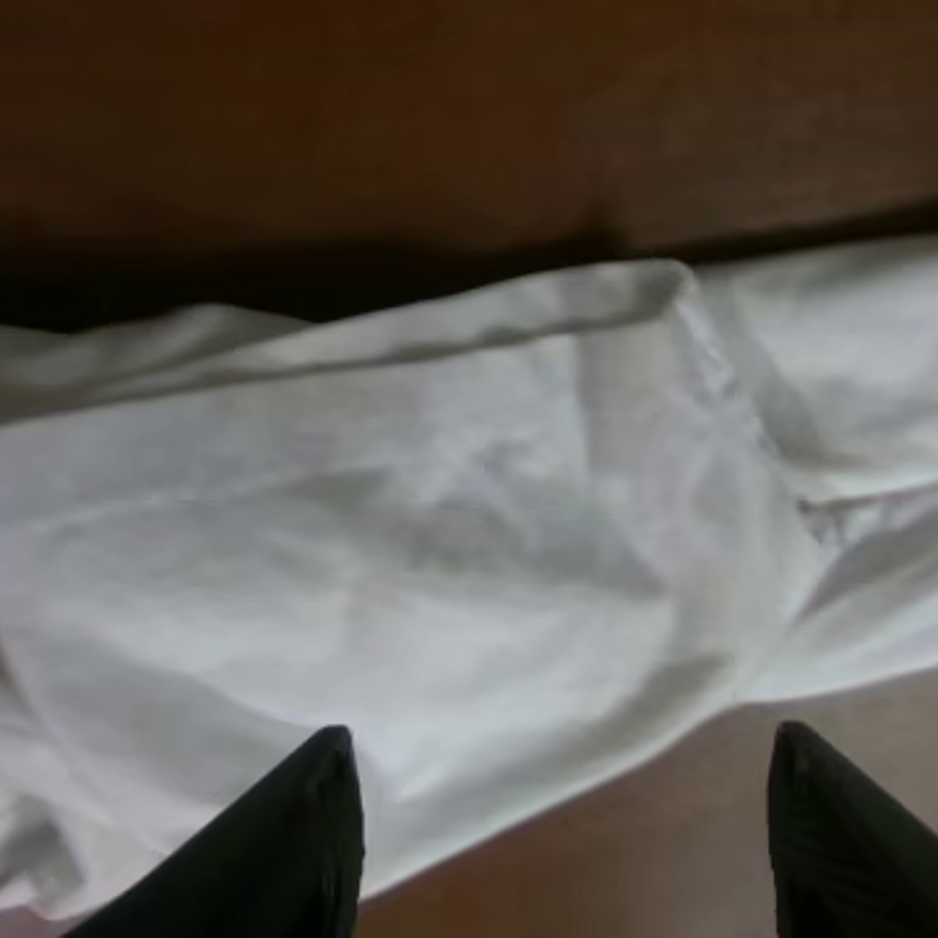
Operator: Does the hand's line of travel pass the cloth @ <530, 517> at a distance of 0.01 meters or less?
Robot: No.
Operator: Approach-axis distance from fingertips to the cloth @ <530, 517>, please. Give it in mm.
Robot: 109 millimeters ahead.
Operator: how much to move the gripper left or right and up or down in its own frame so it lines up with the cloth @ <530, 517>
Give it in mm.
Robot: Shift 9 millimeters to the left and 29 millimeters down.
